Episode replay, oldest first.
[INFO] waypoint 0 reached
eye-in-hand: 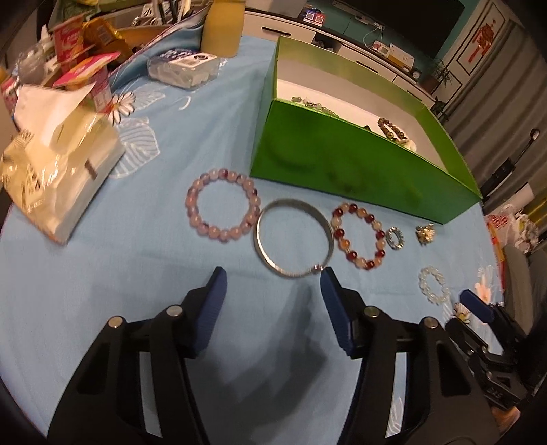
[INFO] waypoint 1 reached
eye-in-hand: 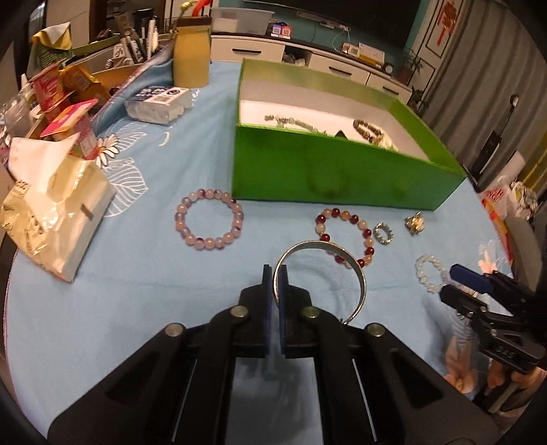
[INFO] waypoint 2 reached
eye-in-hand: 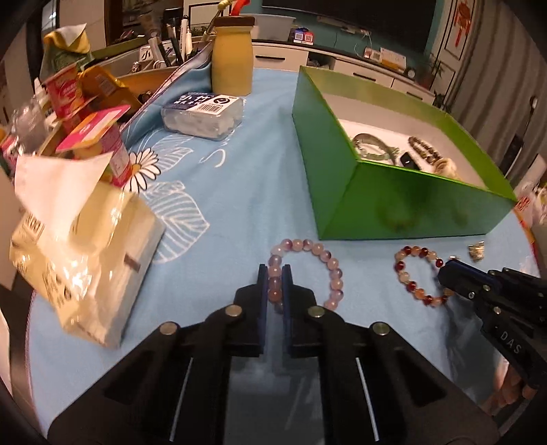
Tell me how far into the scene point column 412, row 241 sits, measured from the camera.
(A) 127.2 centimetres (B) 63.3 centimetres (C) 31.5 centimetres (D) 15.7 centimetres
D
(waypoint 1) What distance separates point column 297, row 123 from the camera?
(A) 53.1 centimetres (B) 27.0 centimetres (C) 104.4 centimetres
B
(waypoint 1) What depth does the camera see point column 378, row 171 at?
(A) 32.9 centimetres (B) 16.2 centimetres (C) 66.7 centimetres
B
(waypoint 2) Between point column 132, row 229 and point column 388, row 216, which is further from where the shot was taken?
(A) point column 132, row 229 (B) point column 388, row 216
B
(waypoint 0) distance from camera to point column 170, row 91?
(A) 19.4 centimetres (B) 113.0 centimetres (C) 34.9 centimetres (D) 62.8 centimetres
A
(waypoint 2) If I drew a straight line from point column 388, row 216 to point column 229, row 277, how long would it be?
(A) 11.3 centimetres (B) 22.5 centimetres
A
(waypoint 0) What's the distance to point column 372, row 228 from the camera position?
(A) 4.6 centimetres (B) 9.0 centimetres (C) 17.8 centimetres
C
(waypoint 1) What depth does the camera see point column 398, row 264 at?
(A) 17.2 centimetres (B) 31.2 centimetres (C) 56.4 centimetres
A
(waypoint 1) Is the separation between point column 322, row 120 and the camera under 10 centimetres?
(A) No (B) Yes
A
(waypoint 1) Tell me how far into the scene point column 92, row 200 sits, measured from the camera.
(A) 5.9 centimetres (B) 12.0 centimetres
B
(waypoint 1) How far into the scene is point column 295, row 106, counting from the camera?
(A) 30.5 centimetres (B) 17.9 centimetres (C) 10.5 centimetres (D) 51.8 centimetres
A
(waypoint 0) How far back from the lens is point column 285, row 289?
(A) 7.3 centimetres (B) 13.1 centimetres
B
